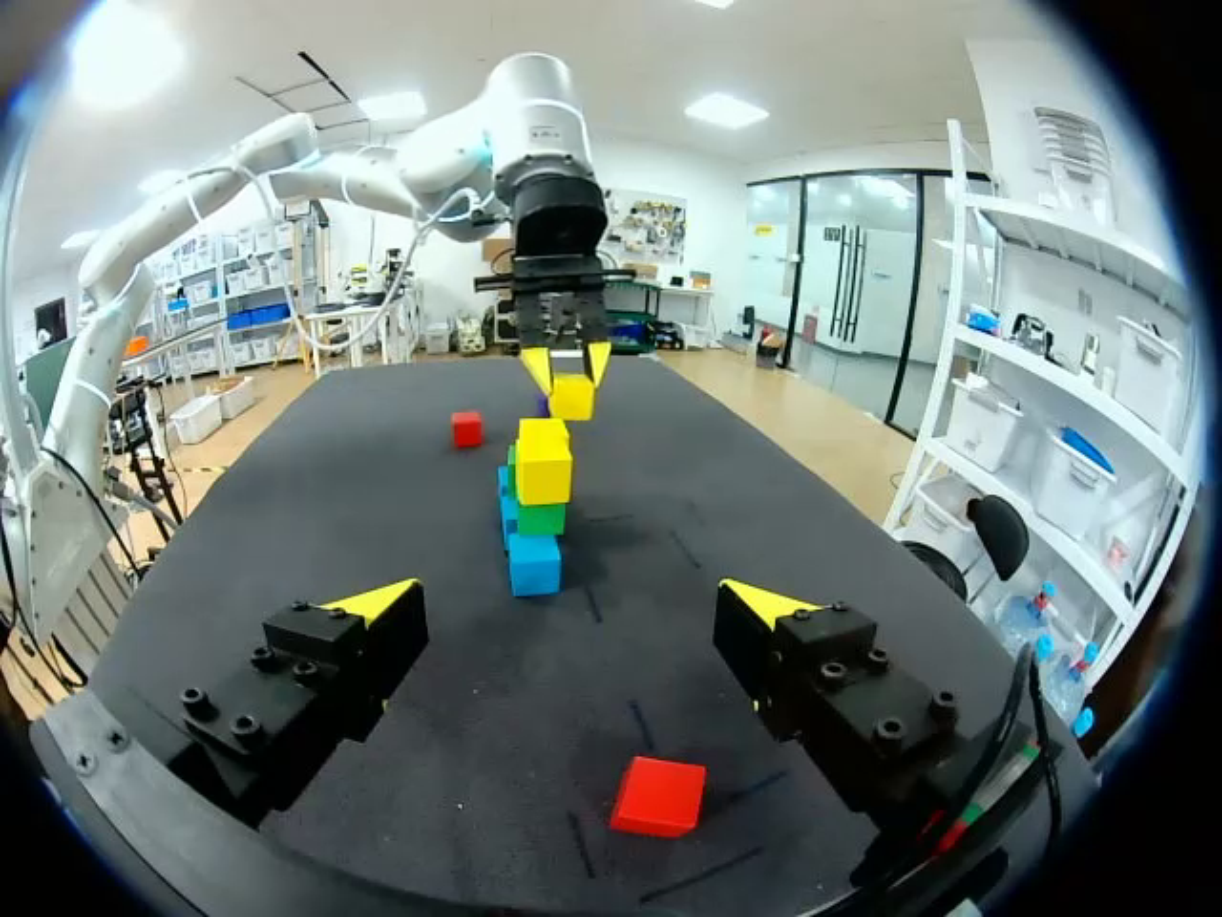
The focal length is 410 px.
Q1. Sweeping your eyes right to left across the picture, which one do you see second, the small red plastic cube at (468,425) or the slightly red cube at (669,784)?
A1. The small red plastic cube

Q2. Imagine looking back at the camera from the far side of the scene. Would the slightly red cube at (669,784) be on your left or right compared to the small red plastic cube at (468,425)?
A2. Left

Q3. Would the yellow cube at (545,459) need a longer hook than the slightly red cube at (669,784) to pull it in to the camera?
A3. Yes

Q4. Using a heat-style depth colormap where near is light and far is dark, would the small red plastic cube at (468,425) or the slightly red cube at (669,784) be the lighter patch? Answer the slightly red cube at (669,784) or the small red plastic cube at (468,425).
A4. The slightly red cube

